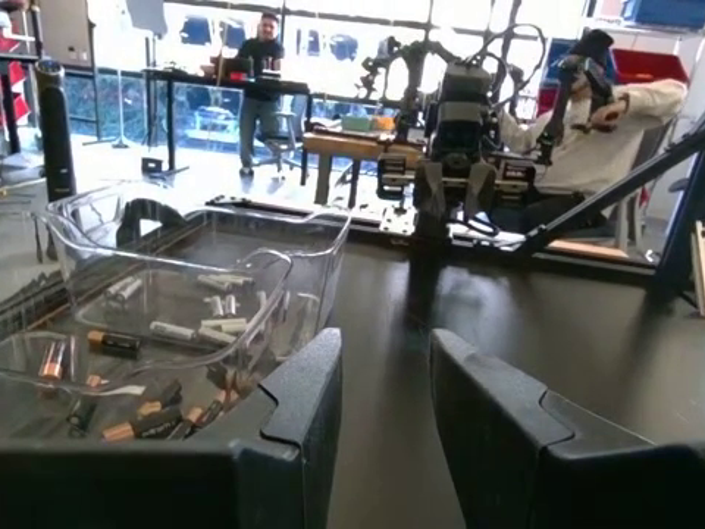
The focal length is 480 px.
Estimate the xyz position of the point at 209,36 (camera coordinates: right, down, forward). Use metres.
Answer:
(-0.920, -1.466, 3.026)

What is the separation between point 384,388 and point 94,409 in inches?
7.65

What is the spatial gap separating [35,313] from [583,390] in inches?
17.54

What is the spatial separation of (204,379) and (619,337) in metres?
0.390

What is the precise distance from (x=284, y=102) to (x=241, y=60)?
0.362 metres

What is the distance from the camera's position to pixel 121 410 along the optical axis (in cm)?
29.5

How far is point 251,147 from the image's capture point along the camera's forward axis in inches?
125.57

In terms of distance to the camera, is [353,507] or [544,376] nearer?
[353,507]

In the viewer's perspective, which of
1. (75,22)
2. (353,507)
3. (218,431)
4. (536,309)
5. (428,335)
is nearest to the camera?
(218,431)

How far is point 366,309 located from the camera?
0.456m

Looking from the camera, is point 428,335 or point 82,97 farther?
point 82,97

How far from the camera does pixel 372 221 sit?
0.664 meters

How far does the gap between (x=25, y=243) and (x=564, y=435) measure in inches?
21.47

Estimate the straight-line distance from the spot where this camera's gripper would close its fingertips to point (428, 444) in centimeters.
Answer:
22.3

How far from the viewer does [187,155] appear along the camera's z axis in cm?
341.2

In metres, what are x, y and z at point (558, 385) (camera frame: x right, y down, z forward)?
(0.165, 0.097, 0.382)

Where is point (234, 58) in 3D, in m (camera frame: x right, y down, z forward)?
(-0.756, -1.318, 3.018)

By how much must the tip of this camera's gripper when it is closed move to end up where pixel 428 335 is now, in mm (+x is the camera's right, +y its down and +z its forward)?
(60, 43, 315)

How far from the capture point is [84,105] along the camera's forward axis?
328.0cm

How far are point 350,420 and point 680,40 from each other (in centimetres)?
309.4

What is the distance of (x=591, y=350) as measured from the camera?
1.439 ft

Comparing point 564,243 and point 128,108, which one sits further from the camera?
point 128,108

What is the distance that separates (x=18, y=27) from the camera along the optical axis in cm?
309.8

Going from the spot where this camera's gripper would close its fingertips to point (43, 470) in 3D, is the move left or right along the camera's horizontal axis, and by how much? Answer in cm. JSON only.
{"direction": "left", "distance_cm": 3.0}

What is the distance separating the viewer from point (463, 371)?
0.268 feet

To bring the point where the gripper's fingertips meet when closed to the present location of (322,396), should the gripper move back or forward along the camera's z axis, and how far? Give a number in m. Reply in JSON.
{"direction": "back", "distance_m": 0.038}

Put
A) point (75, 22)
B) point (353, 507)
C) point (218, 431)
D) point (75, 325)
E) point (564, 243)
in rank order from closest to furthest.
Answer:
point (218, 431), point (353, 507), point (75, 325), point (564, 243), point (75, 22)
